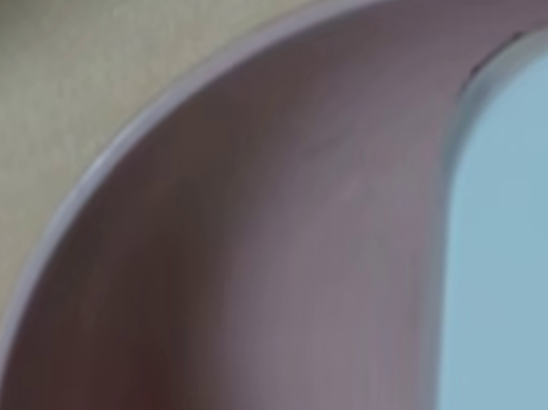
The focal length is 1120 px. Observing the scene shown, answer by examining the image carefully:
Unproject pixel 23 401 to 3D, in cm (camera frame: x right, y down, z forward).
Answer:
(-3.4, 2.7, 15.2)

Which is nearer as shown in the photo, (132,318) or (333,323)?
(132,318)

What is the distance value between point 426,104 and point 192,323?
53 millimetres

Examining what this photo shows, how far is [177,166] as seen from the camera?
15.4 cm

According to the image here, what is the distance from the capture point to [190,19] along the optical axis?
0.200 m

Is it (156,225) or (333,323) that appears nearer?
(156,225)

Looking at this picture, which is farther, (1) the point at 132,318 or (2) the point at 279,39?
(1) the point at 132,318

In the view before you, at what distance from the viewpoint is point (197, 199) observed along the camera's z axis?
17.0 cm

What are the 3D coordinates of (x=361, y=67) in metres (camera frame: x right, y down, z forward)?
(0.012, -0.019, 0.155)

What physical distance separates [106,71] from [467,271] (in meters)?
0.124

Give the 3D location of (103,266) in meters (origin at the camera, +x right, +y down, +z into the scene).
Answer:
(-0.024, 0.009, 0.158)

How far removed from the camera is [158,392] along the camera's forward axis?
7.35 inches

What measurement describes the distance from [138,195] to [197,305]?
4.1 cm

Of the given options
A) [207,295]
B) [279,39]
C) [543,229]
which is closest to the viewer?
[543,229]

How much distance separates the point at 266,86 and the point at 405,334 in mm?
68

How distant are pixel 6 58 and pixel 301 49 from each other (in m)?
0.085

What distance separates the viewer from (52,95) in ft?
0.674

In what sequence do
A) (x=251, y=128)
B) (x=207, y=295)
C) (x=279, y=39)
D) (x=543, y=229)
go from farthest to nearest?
(x=207, y=295) > (x=251, y=128) > (x=279, y=39) > (x=543, y=229)

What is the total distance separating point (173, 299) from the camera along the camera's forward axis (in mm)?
183

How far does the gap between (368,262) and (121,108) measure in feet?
0.174

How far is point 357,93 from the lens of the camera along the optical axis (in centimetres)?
16.6

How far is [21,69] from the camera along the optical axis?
0.673ft

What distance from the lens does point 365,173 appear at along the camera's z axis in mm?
187
